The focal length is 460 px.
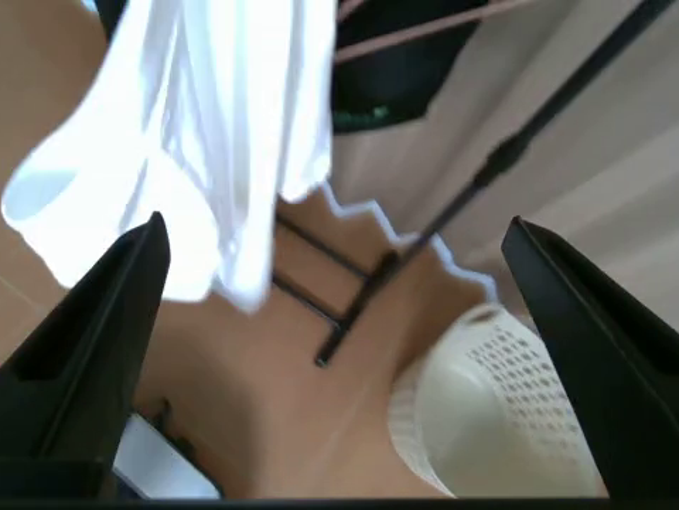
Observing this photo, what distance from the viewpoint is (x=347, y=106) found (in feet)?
2.448

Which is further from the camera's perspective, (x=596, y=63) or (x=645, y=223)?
(x=645, y=223)

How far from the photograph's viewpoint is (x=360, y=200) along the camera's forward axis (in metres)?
1.412

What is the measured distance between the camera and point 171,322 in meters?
1.229

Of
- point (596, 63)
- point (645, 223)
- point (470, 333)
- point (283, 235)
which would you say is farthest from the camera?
point (283, 235)

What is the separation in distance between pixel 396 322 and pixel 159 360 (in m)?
0.672

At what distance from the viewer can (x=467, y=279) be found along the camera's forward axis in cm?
145.3

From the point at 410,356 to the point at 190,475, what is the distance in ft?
2.241

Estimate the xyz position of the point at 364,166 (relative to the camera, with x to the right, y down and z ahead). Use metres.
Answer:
(0.064, -0.232, 1.222)

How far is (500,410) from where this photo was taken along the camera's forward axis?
4.199 ft

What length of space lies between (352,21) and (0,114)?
1263 millimetres

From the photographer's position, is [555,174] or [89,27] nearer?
[555,174]

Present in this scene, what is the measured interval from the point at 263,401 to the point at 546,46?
1.003 meters

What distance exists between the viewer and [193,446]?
1134 mm

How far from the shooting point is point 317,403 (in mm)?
1238

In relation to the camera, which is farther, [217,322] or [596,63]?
[217,322]

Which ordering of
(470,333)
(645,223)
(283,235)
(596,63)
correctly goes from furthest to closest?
(283,235) > (470,333) > (645,223) > (596,63)

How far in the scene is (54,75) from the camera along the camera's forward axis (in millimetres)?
1392

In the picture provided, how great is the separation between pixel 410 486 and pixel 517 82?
0.997 meters

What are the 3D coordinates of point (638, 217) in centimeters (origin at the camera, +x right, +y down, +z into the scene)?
(55.6, -7.0, 89.5)

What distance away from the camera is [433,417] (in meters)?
1.265

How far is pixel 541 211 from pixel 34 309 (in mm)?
1252

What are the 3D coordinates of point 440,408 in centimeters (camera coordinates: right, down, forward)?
(27.4, 42.0, 127.7)
